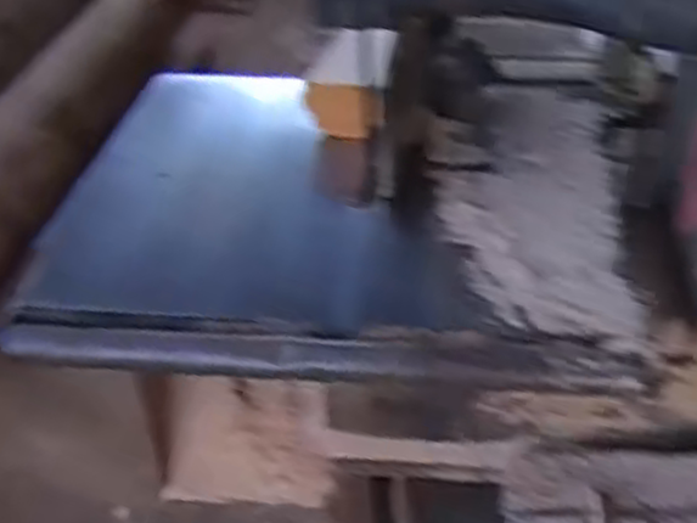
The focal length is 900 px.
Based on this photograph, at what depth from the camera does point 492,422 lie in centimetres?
128.7

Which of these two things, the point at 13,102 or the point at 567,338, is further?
the point at 13,102

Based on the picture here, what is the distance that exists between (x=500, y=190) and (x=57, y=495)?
2.679 feet

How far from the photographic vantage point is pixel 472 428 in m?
1.28

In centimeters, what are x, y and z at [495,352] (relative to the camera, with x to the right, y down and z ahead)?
(16.7, 10.3, 100.8)

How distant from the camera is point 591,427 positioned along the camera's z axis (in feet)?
4.10

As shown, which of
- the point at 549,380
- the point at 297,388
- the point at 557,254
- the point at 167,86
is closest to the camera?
the point at 549,380

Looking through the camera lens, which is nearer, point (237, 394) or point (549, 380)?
point (549, 380)

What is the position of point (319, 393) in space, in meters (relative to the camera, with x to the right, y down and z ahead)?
(-0.042, 0.191, 1.299)

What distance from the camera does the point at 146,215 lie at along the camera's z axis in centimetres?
132.2

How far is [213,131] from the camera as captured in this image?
1.45 meters

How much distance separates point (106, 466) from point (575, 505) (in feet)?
2.34

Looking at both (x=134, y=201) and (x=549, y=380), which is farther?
(x=134, y=201)

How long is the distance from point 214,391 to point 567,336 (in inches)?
21.52

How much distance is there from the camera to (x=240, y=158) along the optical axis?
4.699 feet

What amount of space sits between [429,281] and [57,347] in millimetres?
450

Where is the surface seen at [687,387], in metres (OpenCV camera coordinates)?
(0.455, 0.169, 1.180)

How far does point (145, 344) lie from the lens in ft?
3.51

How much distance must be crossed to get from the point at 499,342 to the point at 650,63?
671 millimetres

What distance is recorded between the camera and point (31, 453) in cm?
135.1

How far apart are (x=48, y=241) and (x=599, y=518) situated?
82.1cm

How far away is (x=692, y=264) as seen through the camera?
113.2 cm

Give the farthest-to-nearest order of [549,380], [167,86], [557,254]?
[167,86] > [557,254] > [549,380]
